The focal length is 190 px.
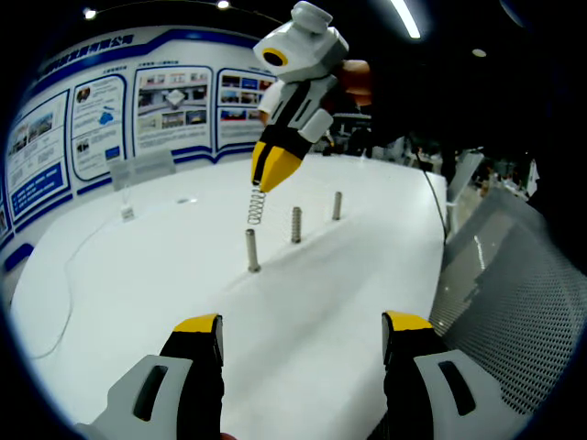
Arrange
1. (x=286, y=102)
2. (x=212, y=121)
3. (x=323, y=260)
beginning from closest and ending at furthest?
(x=286, y=102), (x=323, y=260), (x=212, y=121)

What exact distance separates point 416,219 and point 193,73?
2.428 metres

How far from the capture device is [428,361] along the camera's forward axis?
51mm

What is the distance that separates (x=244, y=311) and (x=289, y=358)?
0.072 metres

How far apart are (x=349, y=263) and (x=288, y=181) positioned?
0.471m

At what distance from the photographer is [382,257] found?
284 millimetres

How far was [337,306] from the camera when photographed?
19.9cm

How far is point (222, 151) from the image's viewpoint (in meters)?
2.145

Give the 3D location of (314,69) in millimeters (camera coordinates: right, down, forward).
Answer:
(14, -137, 129)

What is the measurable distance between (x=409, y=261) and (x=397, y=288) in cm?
7.5

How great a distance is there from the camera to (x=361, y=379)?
12.0 cm

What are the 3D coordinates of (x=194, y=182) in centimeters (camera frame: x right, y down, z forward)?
(-40.7, -16.9, 68.0)

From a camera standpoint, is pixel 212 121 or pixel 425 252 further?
pixel 212 121

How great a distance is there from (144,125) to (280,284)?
7.113 ft

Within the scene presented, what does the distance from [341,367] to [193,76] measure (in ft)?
8.216

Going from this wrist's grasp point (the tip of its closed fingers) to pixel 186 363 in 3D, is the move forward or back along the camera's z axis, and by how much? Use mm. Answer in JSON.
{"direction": "back", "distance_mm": 60}

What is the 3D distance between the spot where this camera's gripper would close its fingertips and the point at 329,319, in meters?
0.083

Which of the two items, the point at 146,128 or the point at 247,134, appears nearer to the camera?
the point at 146,128

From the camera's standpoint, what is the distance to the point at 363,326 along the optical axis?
172 mm

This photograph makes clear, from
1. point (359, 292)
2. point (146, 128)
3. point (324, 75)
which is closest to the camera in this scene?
point (324, 75)

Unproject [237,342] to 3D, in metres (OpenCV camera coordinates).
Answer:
(-0.057, 0.109, 0.152)

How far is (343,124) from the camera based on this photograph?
2.470 metres

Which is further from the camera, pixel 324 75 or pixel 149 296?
pixel 149 296

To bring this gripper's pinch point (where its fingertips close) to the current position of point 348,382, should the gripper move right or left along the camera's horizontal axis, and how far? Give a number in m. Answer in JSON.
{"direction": "right", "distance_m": 0.039}

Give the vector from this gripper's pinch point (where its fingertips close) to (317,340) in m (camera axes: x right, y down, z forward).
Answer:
(0.015, 0.050, 0.044)

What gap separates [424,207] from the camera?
0.515 meters

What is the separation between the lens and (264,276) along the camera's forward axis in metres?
0.241
